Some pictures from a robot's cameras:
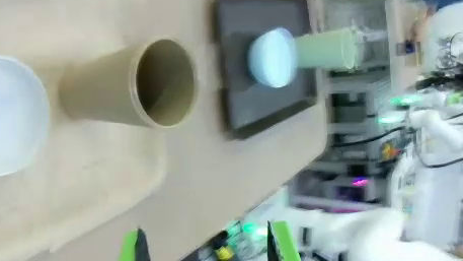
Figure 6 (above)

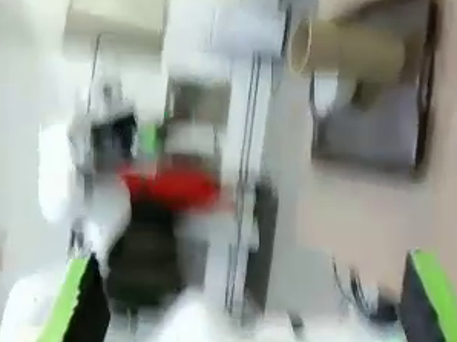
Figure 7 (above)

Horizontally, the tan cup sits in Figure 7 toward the right.
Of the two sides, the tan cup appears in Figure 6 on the left.
